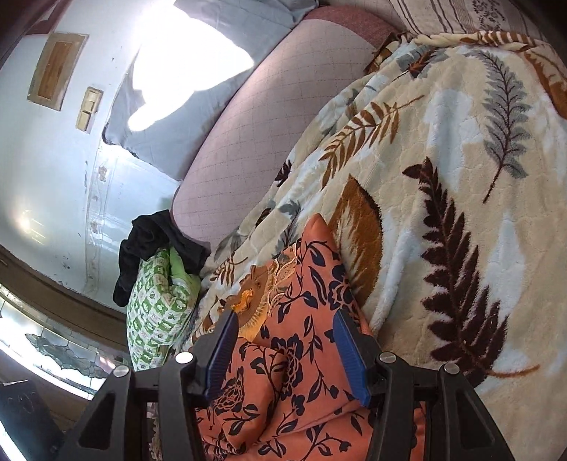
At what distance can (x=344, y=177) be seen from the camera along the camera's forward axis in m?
0.290

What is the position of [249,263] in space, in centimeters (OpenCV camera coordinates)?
(-6.6, 6.3, 43.4)

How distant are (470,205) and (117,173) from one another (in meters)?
0.989

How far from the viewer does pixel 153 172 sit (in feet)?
2.366

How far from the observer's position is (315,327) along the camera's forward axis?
0.206 metres

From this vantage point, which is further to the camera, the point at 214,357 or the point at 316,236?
the point at 316,236

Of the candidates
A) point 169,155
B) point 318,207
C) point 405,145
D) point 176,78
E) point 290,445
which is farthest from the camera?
point 169,155

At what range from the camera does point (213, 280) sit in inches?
21.94

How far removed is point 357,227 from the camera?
247mm

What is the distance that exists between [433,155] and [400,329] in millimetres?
163

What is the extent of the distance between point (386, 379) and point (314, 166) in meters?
0.341

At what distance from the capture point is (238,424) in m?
0.169

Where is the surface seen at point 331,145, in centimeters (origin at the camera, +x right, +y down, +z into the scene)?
(7.7, -14.1, 34.6)

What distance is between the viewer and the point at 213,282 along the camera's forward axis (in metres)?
0.558

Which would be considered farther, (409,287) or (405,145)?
(405,145)

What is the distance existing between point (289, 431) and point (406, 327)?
0.152m

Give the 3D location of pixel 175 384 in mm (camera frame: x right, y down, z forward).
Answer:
(-36, 50, 55)

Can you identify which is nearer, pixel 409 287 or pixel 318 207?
pixel 409 287

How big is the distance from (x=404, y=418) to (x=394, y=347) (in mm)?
126

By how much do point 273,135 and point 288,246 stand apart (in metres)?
0.238

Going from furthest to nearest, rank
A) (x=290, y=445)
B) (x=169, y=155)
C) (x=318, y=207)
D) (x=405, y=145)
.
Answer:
1. (x=169, y=155)
2. (x=318, y=207)
3. (x=405, y=145)
4. (x=290, y=445)

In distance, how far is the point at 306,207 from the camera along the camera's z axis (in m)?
0.343

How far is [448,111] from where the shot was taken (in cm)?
17.6
